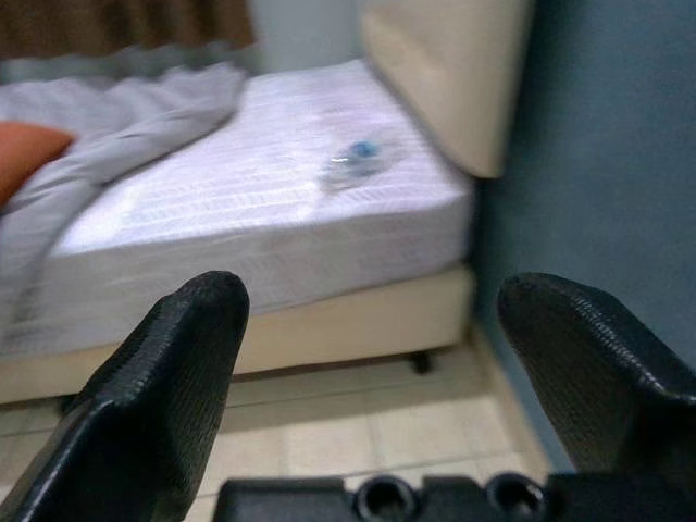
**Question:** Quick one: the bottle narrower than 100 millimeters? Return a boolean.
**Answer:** True

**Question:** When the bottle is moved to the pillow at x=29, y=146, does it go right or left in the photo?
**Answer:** Left

